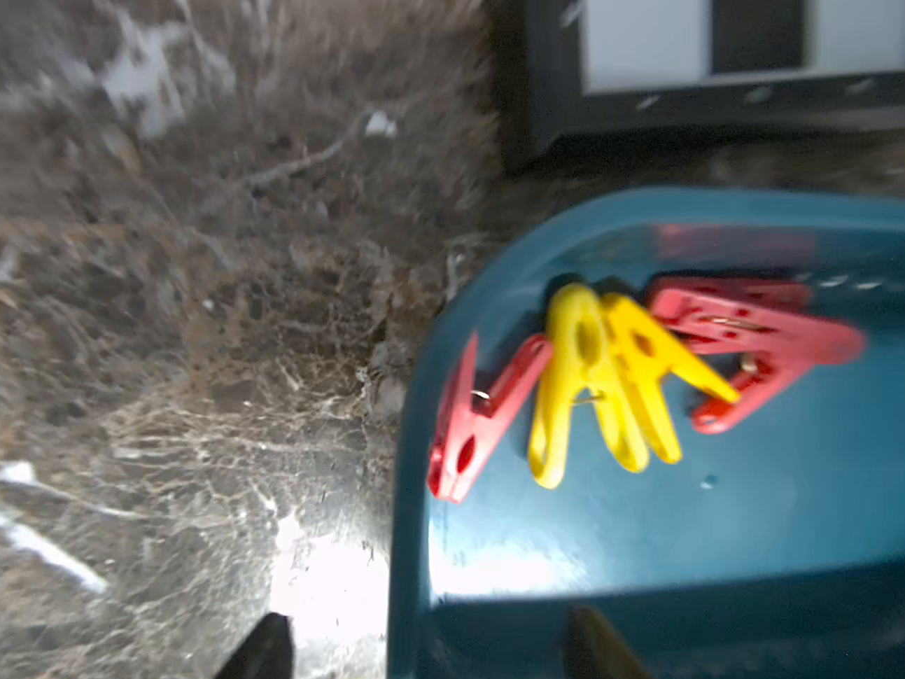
If we only count the gripper's forward direction, how far is the yellow clothespin near <651, 353> from the fingertips?
0.070 m.
how far to strafe and how far to raise or lower to aim at the yellow clothespin near <651, 353>
Right 0.071 m and up 0.024 m.
